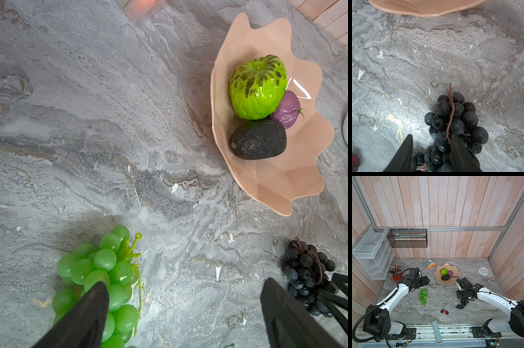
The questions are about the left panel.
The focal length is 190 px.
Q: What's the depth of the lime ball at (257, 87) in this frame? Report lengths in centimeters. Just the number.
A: 23.6
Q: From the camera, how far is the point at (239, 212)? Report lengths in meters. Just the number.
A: 0.299
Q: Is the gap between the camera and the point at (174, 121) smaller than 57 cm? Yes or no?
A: yes
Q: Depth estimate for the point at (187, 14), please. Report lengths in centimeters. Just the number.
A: 28.0
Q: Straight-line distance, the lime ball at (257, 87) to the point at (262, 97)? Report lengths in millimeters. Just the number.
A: 14
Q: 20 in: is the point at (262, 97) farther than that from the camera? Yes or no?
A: no
